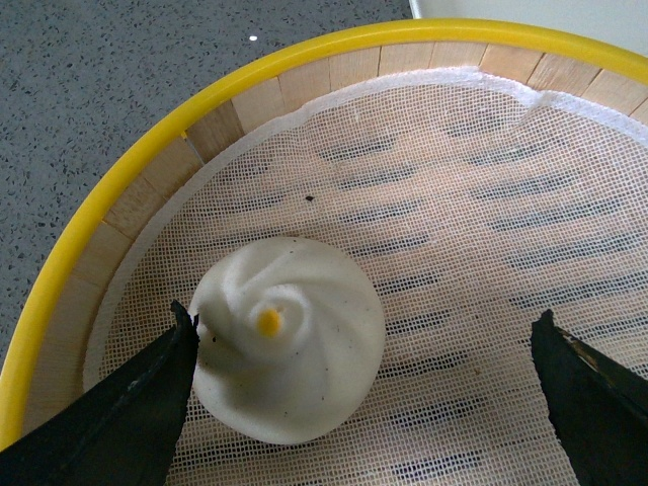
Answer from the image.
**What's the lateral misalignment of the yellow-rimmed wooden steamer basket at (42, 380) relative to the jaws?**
Left: 3.1 inches

